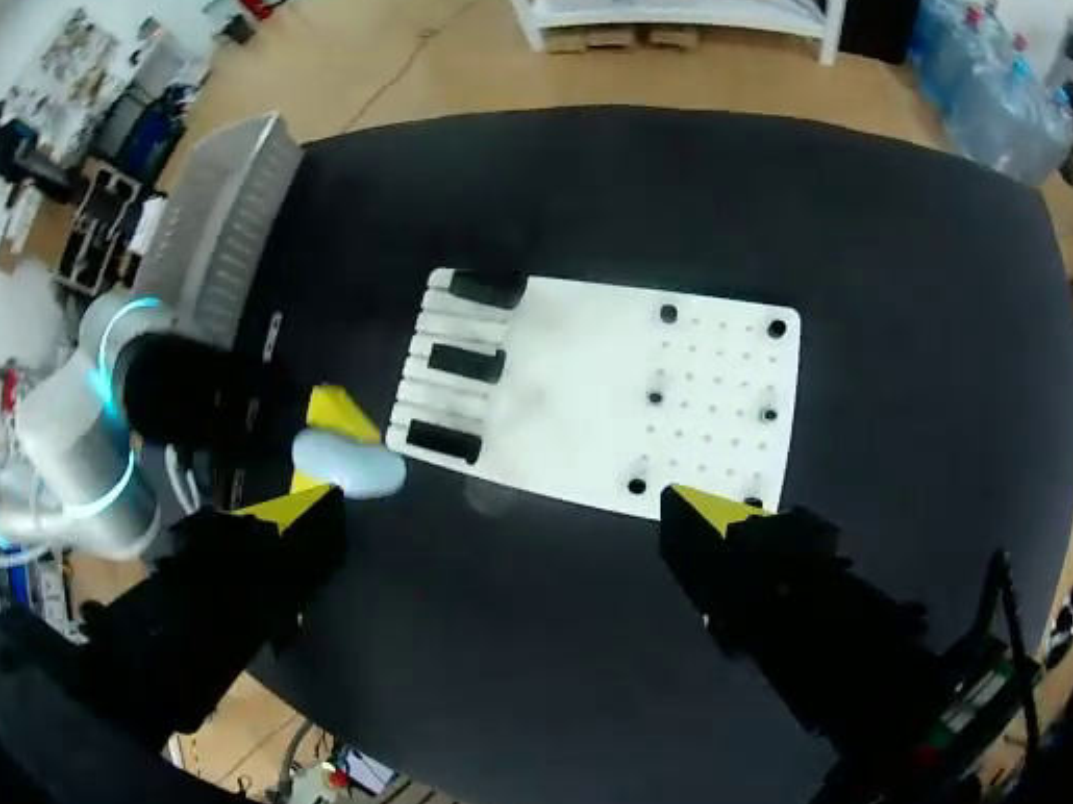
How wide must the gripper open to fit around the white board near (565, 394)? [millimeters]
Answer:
158 millimetres wide.
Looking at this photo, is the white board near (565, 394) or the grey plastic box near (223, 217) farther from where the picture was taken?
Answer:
The grey plastic box, it's more distant.
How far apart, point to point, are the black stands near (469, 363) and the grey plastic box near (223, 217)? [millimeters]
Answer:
Approximately 354 millimetres.
